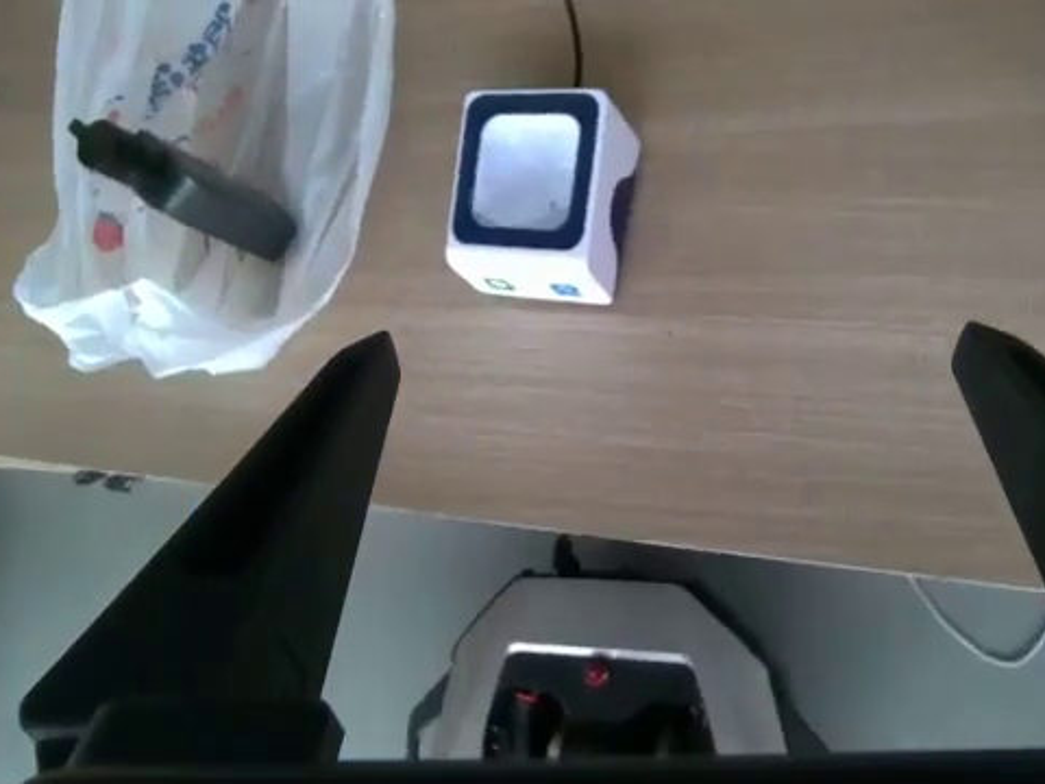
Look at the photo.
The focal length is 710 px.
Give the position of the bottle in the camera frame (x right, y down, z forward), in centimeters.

[-27.1, -12.9, 43.8]

